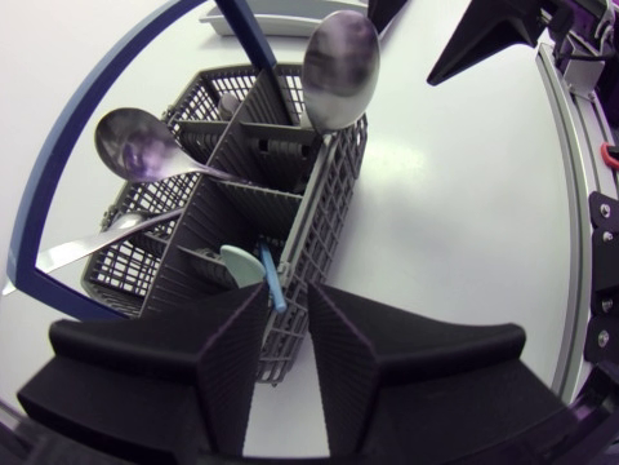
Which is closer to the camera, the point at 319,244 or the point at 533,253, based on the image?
the point at 319,244

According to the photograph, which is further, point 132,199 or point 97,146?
point 132,199

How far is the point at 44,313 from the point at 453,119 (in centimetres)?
64.9

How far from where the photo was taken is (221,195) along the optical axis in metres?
0.199

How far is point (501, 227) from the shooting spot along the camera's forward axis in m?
0.240

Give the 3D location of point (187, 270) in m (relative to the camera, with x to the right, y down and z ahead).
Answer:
(-0.081, 0.026, 0.182)

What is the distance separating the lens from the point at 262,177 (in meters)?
0.246

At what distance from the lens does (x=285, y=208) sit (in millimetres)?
193

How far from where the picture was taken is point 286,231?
0.781 feet

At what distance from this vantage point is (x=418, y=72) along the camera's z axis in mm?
331

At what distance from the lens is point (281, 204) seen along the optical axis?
190mm

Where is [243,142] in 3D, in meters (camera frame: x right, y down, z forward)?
(-0.050, -0.067, 0.209)

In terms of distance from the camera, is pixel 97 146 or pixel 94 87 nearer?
pixel 94 87

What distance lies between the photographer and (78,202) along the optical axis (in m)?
0.381

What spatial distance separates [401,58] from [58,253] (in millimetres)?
445

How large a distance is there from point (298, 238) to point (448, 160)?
8.31 inches

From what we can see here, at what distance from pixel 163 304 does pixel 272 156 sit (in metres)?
0.134

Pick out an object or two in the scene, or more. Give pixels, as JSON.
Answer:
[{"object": "thin blue handle", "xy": [270, 278]}]
